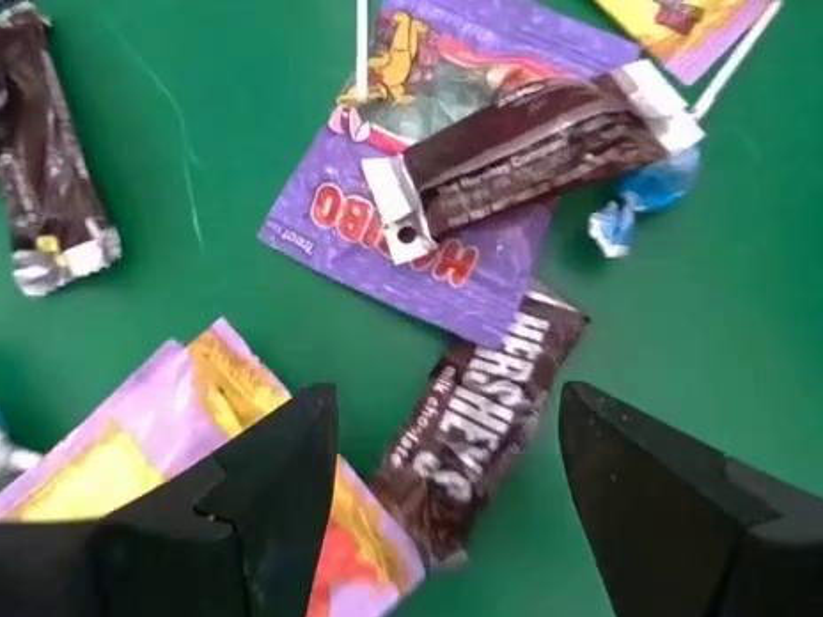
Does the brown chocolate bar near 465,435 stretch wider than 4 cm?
no

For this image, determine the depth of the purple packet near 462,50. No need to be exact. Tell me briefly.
That's 17 cm.

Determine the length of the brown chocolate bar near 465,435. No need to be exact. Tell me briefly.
Approximately 7 cm.

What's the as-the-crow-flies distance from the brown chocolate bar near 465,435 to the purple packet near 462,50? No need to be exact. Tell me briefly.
Around 11 cm.

